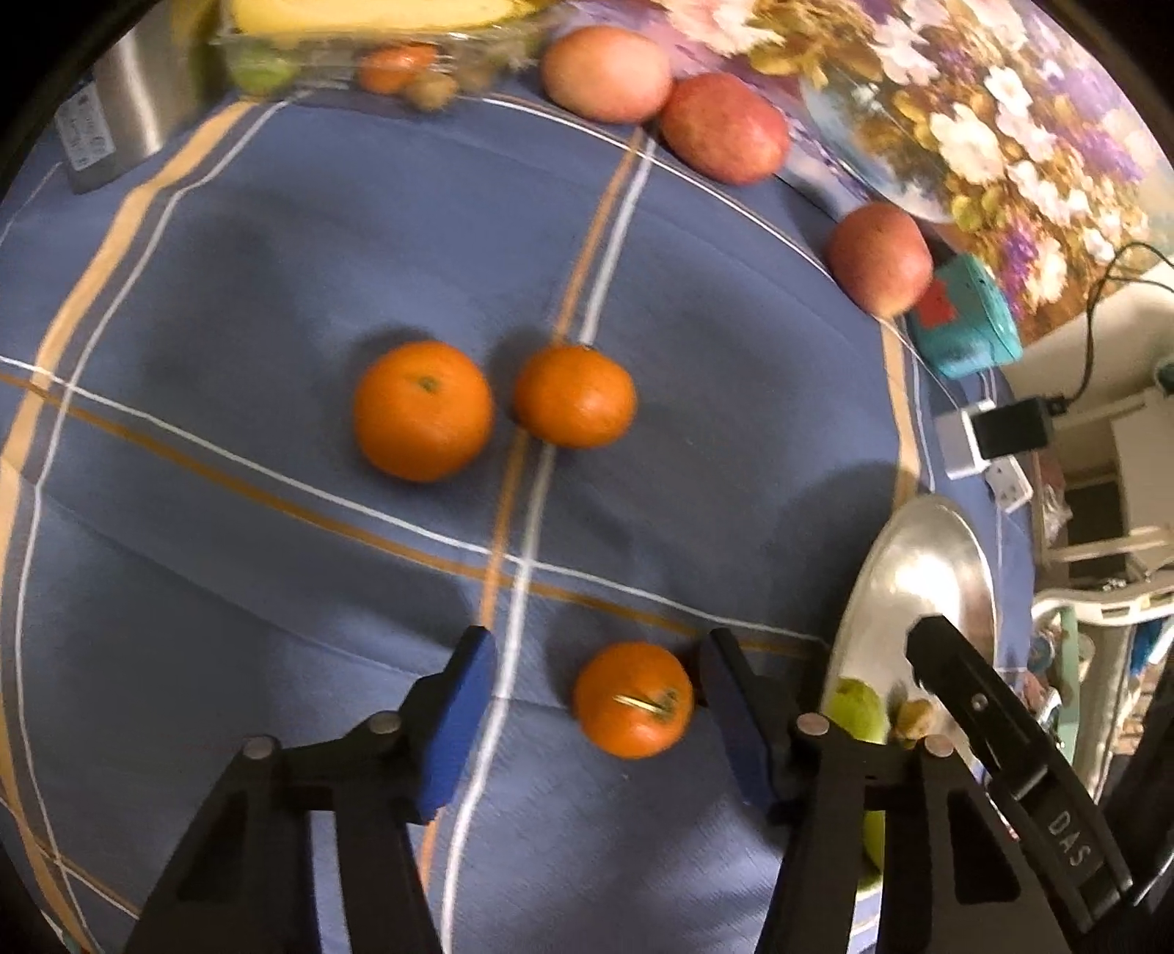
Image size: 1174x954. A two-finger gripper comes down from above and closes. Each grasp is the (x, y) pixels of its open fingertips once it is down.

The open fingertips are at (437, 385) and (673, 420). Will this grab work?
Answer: No

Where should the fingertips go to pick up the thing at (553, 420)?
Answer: [[499, 352], [627, 467]]

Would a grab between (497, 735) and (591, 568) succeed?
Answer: No

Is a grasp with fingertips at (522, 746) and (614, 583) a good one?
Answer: No

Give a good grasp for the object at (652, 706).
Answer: [[579, 771], [664, 615]]

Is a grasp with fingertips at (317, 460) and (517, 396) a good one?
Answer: No

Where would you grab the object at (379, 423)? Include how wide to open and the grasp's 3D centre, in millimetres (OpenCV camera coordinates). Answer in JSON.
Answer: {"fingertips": [[335, 531], [495, 329]], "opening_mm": 81, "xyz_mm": [-52, -29, 124]}

